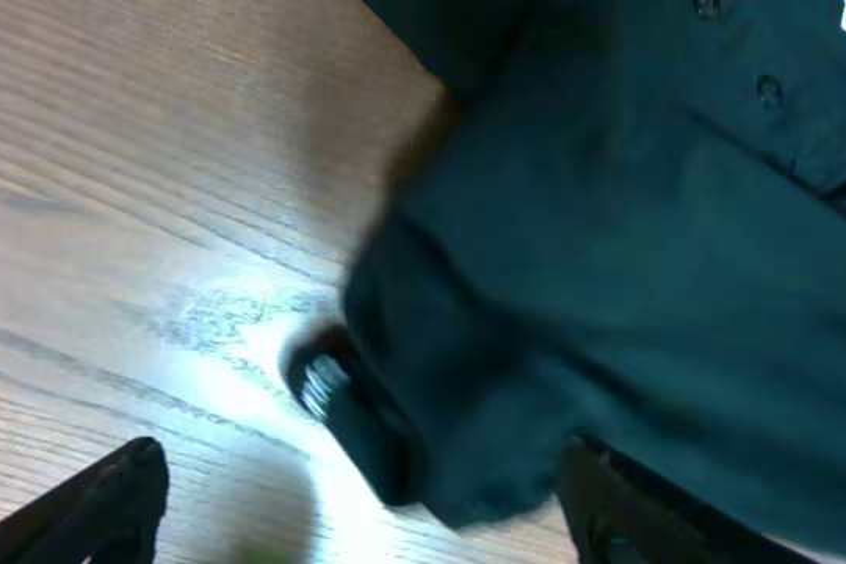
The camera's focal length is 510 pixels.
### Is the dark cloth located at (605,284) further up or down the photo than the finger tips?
up

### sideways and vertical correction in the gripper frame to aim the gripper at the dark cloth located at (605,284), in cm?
10.1 cm right, 2.1 cm down

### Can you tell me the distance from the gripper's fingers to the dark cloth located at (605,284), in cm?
15.6 cm

